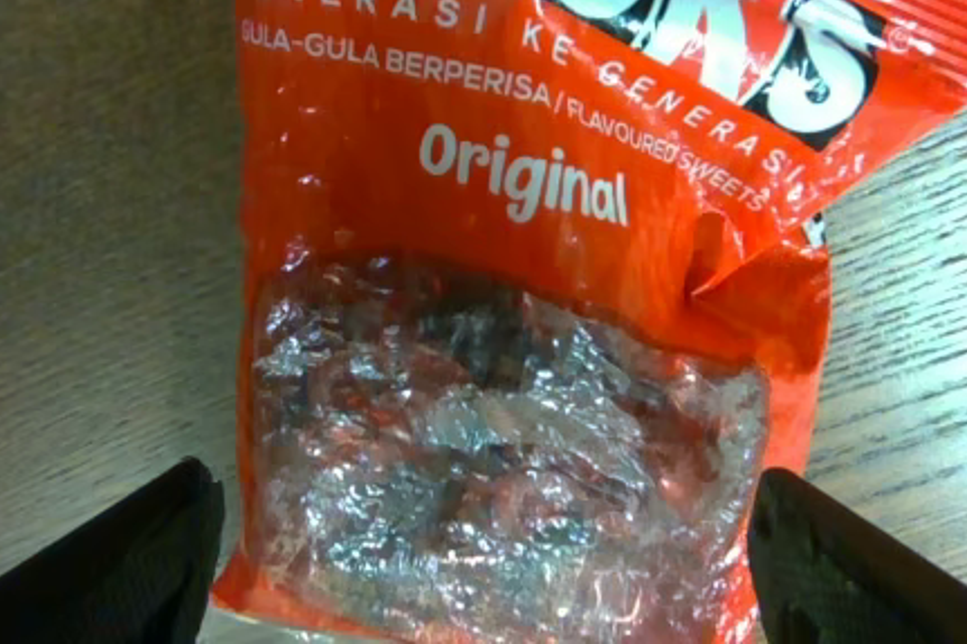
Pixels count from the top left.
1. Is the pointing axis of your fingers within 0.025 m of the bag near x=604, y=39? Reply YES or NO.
NO
